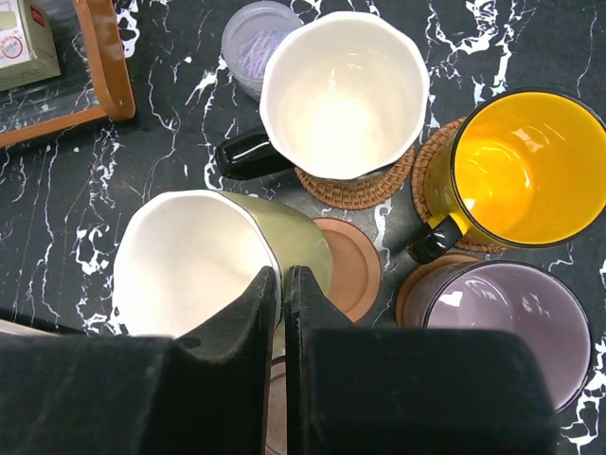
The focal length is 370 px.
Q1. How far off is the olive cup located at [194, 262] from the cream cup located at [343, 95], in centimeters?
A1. 11.4 centimeters.

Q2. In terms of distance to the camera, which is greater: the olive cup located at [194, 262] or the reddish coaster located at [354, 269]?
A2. The reddish coaster.

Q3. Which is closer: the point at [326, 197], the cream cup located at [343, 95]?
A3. The cream cup located at [343, 95].

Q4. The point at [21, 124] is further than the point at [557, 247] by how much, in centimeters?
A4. 4.5 centimeters.

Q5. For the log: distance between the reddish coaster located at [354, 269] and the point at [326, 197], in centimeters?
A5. 6.1 centimeters.

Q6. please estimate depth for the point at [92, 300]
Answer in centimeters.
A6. 31.9 centimeters.

